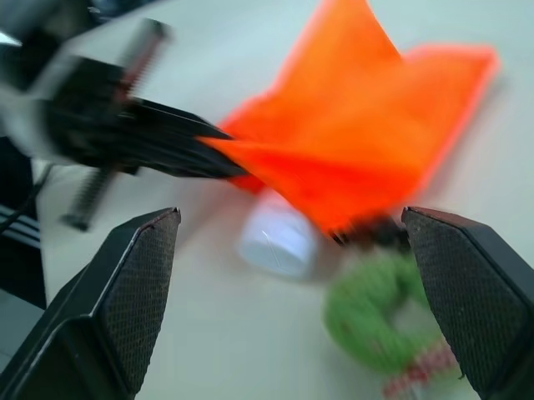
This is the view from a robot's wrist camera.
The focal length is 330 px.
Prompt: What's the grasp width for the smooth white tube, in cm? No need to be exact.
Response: 4

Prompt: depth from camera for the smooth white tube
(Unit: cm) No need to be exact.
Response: 17

